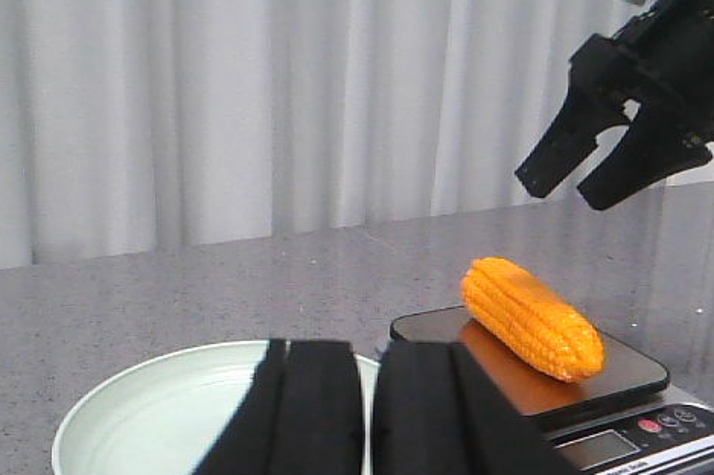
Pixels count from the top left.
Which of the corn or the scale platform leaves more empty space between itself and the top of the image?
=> The scale platform
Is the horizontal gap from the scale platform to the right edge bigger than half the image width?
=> No
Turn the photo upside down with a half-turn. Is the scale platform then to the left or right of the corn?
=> Left
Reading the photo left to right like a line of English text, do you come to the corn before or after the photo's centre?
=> After
